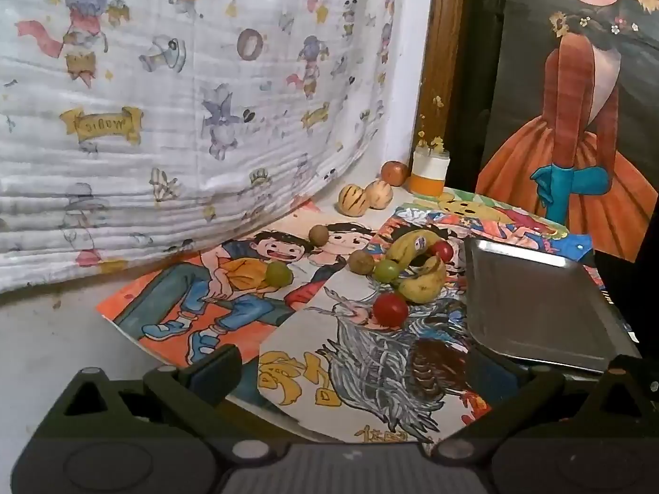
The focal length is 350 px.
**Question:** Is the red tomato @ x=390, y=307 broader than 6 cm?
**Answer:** No

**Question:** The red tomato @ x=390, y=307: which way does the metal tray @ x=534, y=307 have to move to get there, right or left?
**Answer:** Left

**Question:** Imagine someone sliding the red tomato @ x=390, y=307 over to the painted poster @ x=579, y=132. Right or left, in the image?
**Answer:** Right

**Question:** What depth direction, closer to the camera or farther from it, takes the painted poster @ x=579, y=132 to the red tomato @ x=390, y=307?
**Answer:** Closer

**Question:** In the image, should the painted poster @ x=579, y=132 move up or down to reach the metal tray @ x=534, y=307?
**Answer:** Down

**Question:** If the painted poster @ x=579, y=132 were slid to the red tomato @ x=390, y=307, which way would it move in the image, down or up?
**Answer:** Down

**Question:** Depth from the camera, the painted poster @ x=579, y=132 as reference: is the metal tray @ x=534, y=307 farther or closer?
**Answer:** Closer

